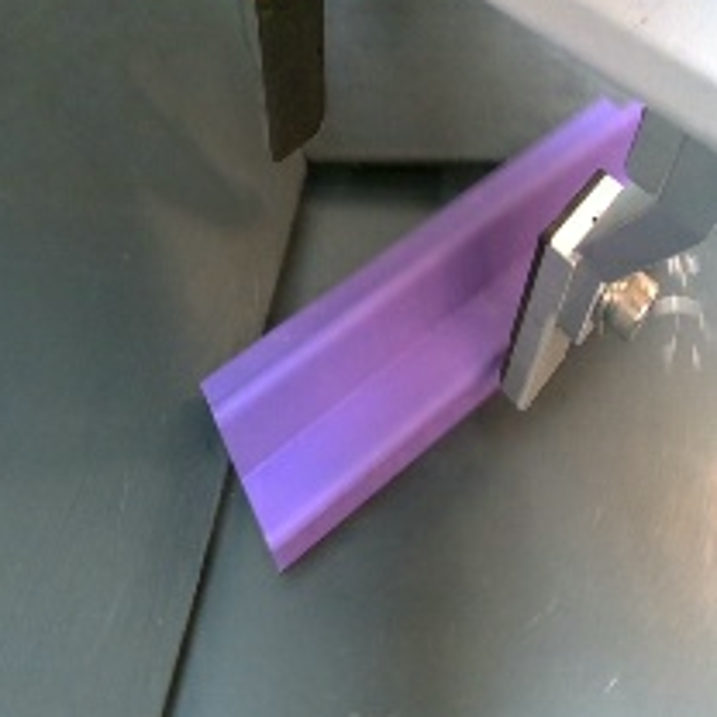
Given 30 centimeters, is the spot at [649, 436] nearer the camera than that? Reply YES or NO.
YES
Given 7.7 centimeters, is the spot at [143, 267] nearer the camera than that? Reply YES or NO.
NO
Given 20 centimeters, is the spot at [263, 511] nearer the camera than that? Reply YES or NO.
YES
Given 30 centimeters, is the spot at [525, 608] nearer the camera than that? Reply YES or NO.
YES
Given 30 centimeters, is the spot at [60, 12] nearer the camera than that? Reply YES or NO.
YES
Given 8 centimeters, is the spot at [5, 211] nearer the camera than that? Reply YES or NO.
NO
